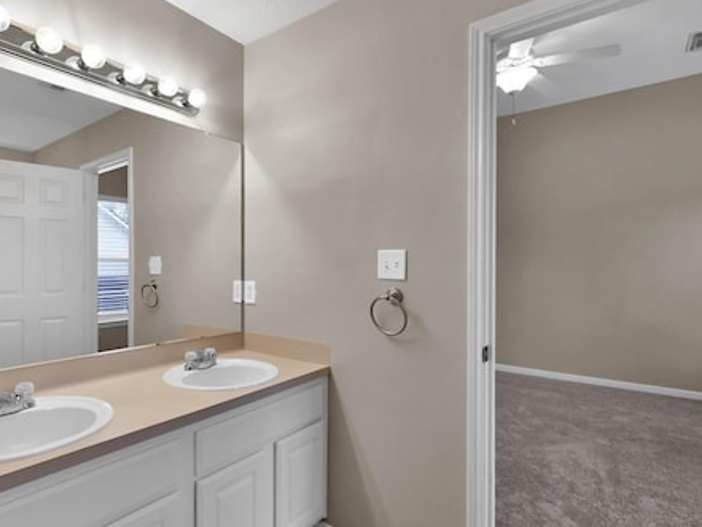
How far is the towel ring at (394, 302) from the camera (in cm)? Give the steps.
Edges: (390, 288), (390, 337)
True size ≈ 19.8 cm
Apparent size = 337 − 288 = 49 px
Focal length ≈ 410 px
Distance from the camera = focal length × true size ÷ apparent size = 410 × 19.8 ÷ 49 = 165.7 cm
